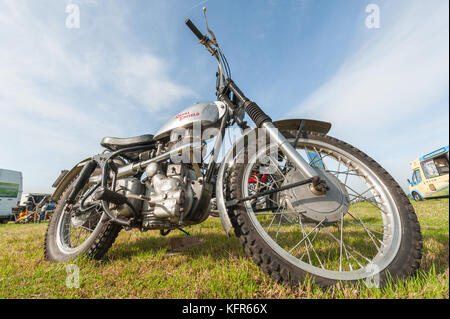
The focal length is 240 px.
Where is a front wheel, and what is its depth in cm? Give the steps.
Position in the image: (325, 220)
Edges: (229, 186), (421, 246)
Apparent size = sqrt((421 - 229)^2 + (246 - 186)^2) = 201 px
Physical size ≈ 64.0 cm
Depth = focal length * physical size / apparent size = 240 * 64.0 / 201 = 76.4 cm
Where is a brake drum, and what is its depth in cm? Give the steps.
Position in the image: (317, 202)
Edges: (283, 185), (348, 207)
Apparent size = sqrt((348 - 283)^2 + (207 - 185)^2) = 69 px
Physical size ≈ 21.7 cm
Depth = focal length * physical size / apparent size = 240 * 21.7 / 69 = 75.5 cm
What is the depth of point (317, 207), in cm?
75.2
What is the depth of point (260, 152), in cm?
82.2
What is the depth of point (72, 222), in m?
1.13
